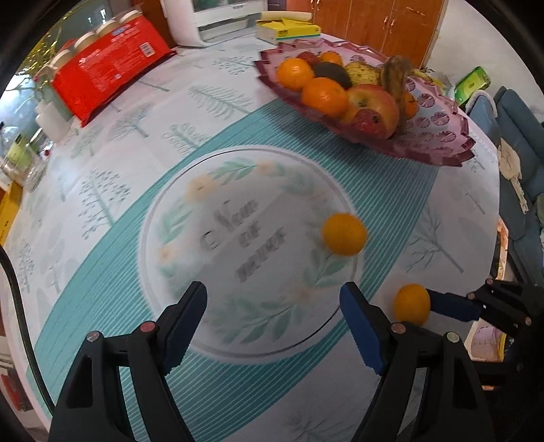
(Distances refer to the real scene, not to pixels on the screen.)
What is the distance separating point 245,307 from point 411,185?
21.1 cm

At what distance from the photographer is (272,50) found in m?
0.19

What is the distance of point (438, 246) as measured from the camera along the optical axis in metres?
0.16

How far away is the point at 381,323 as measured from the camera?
0.07m

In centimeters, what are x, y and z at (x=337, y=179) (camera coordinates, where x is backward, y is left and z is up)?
(-19.3, -6.5, 5.0)

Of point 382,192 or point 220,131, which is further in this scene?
point 220,131

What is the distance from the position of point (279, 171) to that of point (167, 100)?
244 mm

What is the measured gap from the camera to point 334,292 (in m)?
0.15

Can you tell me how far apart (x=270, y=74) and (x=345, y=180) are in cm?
13.3

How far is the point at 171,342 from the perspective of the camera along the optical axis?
0.07 m

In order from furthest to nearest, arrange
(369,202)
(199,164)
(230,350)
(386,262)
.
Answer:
(199,164), (369,202), (386,262), (230,350)

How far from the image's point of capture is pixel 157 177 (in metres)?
0.20

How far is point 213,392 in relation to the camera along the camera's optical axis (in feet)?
0.41

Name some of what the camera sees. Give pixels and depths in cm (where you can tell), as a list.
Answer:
- pink fruit tray [442,149]: 15.7 cm
- blue sofa [516,135]
- yellow book [289,30]
- white appliance [190,24]

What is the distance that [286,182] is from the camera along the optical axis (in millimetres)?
192

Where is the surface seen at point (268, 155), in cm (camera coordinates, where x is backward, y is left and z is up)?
(-20.4, 0.2, 7.6)

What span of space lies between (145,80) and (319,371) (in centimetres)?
57.4

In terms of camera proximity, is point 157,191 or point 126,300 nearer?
point 126,300
